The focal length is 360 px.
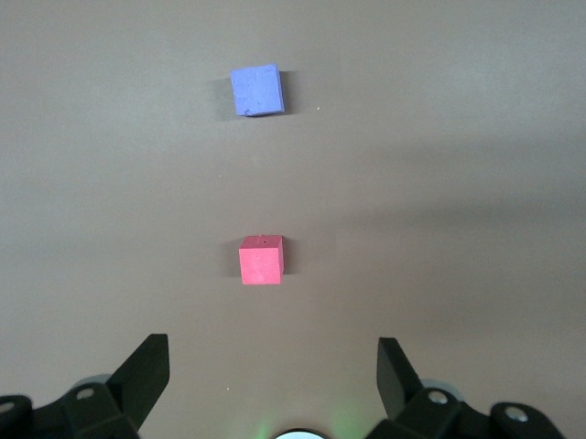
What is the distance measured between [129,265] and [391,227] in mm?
448

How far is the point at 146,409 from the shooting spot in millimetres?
128

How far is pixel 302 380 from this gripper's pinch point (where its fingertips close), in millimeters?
548

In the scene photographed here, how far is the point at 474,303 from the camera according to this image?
602mm

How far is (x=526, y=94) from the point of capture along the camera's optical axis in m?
0.509

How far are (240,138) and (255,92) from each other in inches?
3.69

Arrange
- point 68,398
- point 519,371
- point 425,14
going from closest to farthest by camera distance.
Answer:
1. point 68,398
2. point 425,14
3. point 519,371

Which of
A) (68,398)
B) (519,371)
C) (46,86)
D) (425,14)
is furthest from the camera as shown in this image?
(519,371)

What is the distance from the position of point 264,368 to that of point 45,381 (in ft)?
1.421

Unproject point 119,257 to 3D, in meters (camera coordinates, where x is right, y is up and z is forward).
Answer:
(-0.304, -0.059, 0.608)

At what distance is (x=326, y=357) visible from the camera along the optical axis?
2.113ft

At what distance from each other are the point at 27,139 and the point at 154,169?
0.207 m

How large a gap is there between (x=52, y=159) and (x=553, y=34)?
0.768m

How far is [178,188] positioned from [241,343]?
0.298 m

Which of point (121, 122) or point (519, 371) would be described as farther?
point (519, 371)

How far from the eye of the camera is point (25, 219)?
595mm

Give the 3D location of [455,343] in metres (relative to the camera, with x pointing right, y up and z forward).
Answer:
(0.283, -0.213, 0.625)

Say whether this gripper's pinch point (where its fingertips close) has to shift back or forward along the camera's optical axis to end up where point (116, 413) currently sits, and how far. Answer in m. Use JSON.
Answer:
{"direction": "back", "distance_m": 0.073}

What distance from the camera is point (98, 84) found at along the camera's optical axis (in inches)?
20.90

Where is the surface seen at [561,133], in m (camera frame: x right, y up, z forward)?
(0.395, 0.133, 0.522)

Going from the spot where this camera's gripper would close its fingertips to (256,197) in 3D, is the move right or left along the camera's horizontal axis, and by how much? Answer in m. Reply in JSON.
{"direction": "left", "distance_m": 0.052}

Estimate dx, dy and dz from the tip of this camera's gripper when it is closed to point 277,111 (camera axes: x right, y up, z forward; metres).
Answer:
(-0.014, 0.215, 0.316)

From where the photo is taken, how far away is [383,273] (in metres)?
0.595

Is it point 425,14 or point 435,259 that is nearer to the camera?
point 425,14

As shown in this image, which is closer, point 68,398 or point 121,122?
point 68,398

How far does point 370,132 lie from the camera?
53.3 centimetres

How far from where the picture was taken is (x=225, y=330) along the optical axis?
2.094 feet
